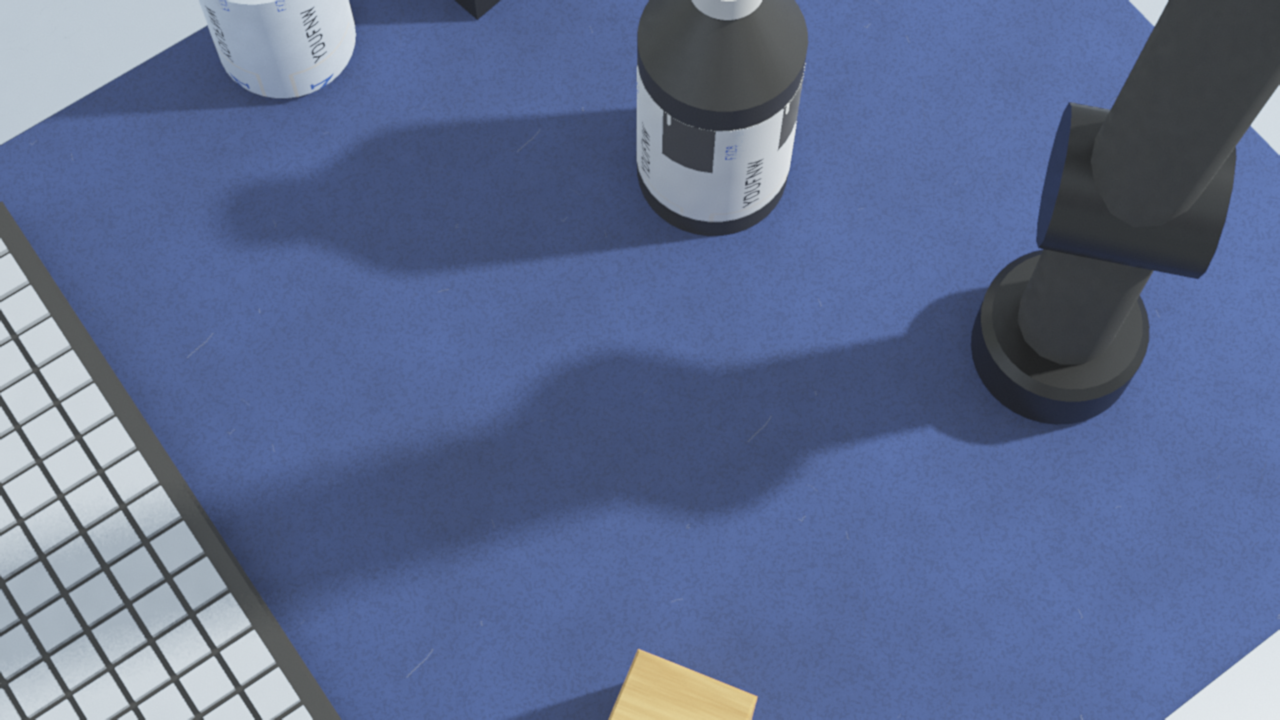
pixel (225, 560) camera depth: 78.7 cm.
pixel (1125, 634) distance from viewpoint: 79.0 cm.
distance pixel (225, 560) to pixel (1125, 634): 37.5 cm.
